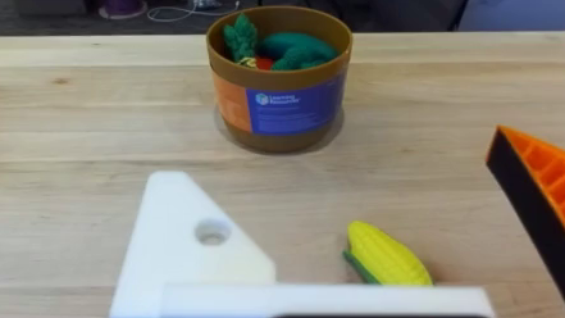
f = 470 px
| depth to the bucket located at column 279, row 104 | 0.406 m |
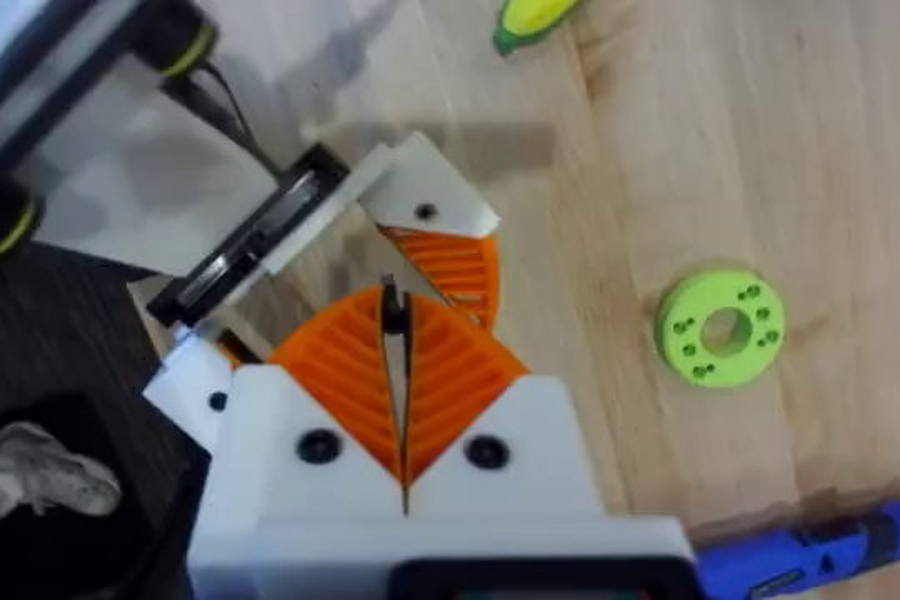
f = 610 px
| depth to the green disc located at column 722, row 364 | 0.448 m |
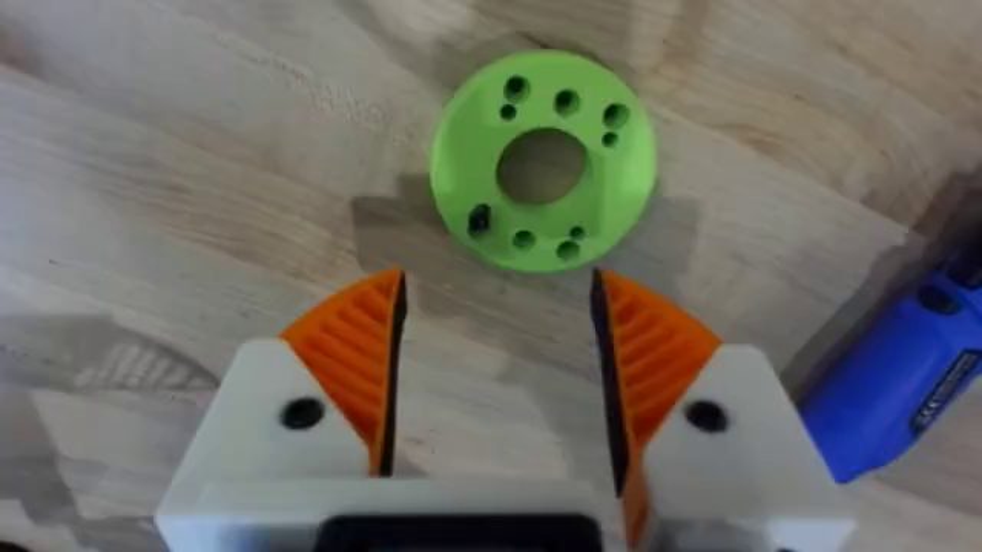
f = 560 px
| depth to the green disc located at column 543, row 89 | 0.202 m |
